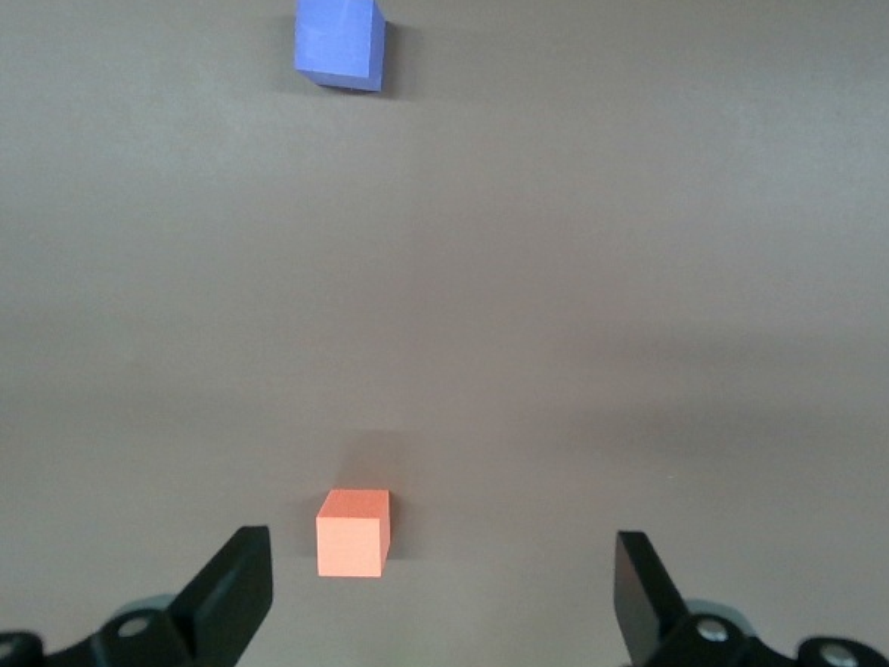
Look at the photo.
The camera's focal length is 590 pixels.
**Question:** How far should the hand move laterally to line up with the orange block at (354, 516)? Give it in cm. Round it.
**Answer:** From here, 11 centimetres to the left.

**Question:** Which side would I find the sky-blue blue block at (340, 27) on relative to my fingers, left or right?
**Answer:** From what I can see, left.

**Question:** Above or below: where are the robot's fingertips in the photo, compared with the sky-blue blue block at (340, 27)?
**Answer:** In the photo, the robot's fingertips are below the sky-blue blue block at (340, 27).

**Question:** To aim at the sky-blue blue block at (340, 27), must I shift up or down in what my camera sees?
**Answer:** Needs to go up.

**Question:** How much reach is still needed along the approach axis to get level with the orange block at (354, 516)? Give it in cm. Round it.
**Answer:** About 38 centimetres, forward only.

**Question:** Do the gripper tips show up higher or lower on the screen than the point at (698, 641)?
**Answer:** The gripper tips are higher in the frame.

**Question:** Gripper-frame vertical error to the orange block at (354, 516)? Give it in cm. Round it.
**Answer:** Move the gripper 16 centimetres down.

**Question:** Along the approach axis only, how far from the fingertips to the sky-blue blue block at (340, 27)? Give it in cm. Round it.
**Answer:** 33 centimetres or so.

